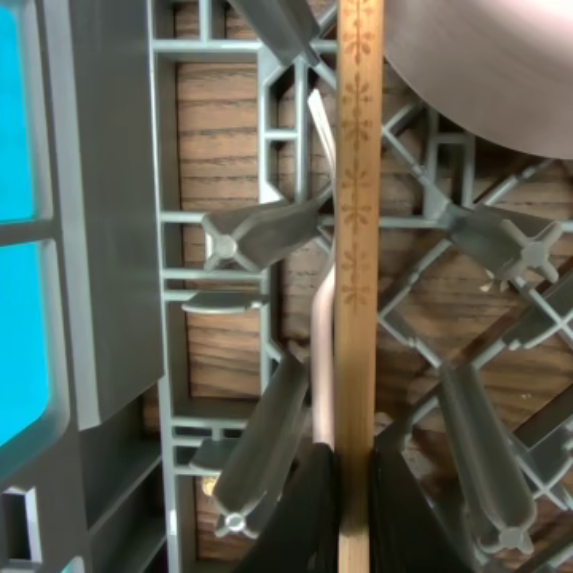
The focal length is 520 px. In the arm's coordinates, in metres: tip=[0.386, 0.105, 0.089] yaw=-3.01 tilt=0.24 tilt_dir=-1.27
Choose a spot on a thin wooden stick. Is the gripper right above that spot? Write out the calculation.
Thin wooden stick: pixel (362, 31)
Spot straight below the gripper: (350, 473)
Gap right in the picture ≈ 0.001 m
Gap up in the picture ≈ 0.076 m
Picture right, in the arm's axes = (cos(yaw), sin(yaw)) = (cos(-3.01), sin(-3.01)) = (-0.991, -0.131)
Picture up, in the arm's axes = (-sin(yaw), cos(yaw)) = (0.131, -0.991)
Move = gap right · picture right + gap up · picture up = 0.001 · (-0.991, -0.131) + 0.076 · (0.131, -0.991) = (0.009, -0.075) m
Goal = tip + move = (0.386, 0.105) + (0.009, -0.075) = (0.395, 0.030) m
Distance to move = √(0.009² + (-0.075)²) = 0.076 m
Lined up (within 0.02 m)? 0.076 ≥ 0.02, so no
